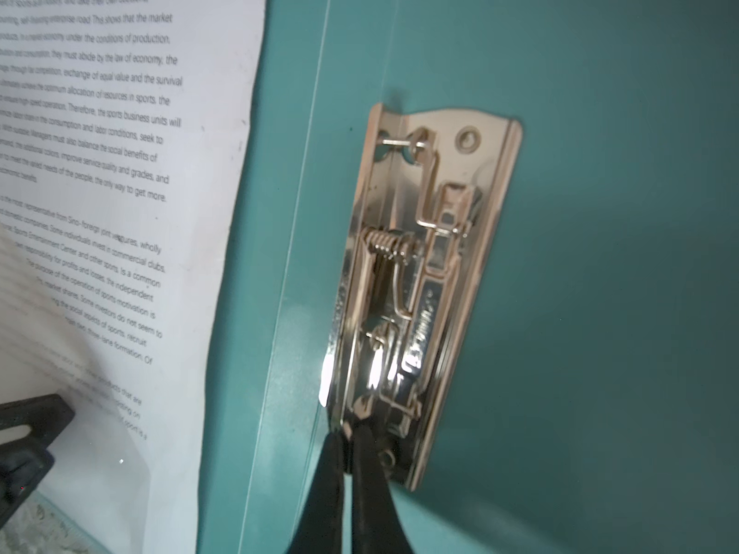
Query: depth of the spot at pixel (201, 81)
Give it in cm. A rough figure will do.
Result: 10
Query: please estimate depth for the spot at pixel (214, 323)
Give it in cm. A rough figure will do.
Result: 11
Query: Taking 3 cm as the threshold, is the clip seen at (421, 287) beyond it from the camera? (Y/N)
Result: Y
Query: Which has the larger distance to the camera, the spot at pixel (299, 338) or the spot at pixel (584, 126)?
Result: spot at pixel (299, 338)
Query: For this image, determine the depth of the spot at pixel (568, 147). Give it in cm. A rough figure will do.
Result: 7
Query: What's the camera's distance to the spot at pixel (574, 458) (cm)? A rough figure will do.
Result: 8
